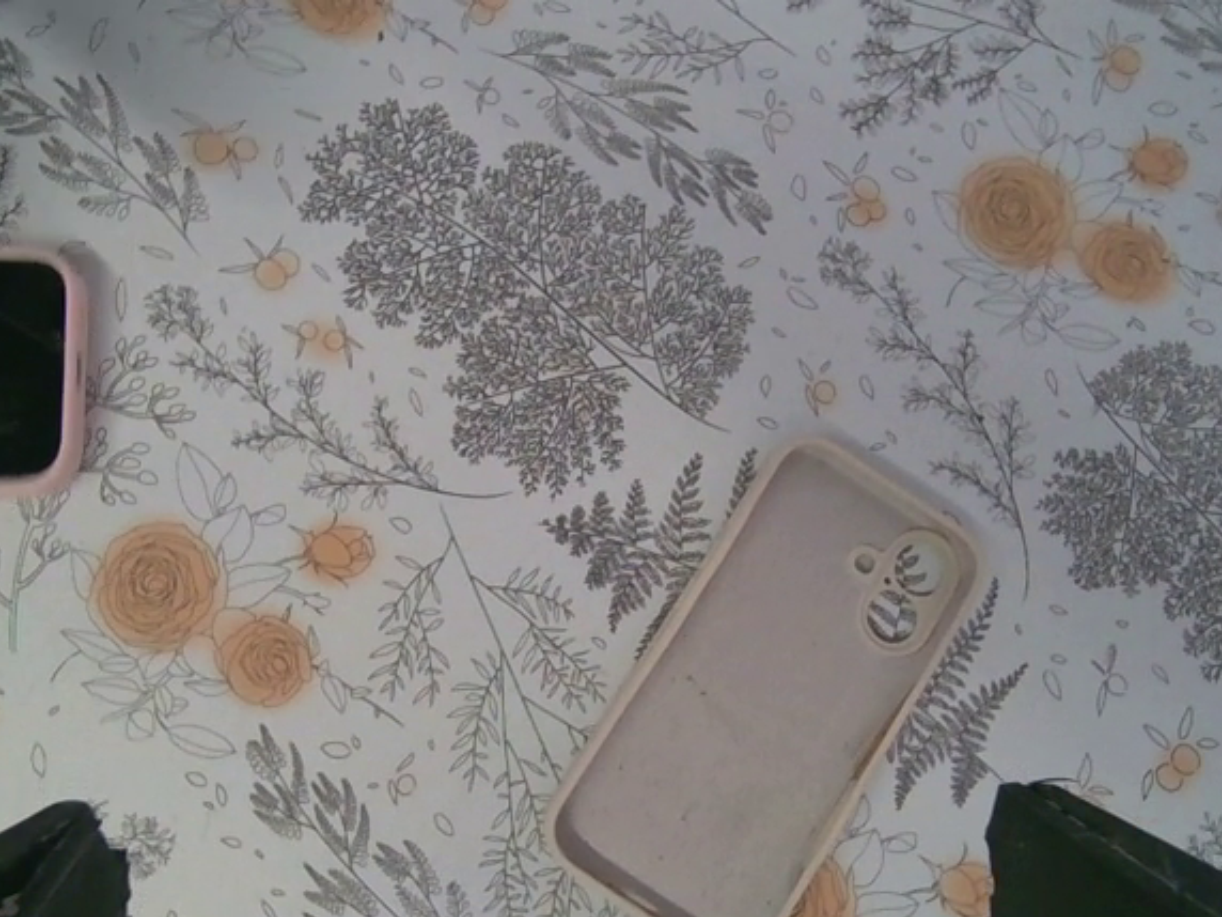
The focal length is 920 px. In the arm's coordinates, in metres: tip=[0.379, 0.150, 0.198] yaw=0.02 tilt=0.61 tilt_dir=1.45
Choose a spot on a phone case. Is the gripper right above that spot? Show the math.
Phone case: at (706, 800)
Where the gripper would land: (512, 734)
Gap right in the image ≈ 0.059 m
Gap up in the image ≈ -0.020 m
Image right, in the arm's axes = (cos(yaw), sin(yaw)) = (cos(0.02), sin(0.02)) = (1.000, 0.020)
Image up, in the arm's axes = (-sin(yaw), cos(yaw)) = (-0.020, 1.000)
Move = gap right · image right + gap up · image up = 0.059 · (1.000, 0.020) + (-0.020) · (-0.020, 1.000) = (0.059, -0.019) m
New position = tip + move = (0.379, 0.150) + (0.059, -0.019) = (0.438, 0.131) m
Distance to move = √(0.059² + (-0.019)²) = 0.062 m
Lined up (within 0.02 m)? 0.062 ≥ 0.02, so no
